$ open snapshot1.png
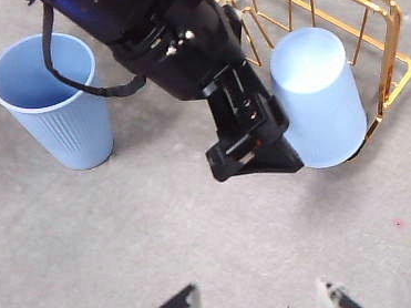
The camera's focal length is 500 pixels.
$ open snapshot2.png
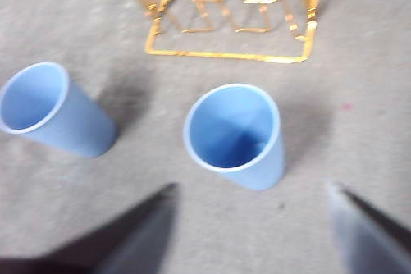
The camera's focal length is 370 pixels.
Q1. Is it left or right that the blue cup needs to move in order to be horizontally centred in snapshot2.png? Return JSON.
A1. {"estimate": "right"}

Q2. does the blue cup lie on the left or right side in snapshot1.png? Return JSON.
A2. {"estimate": "right"}

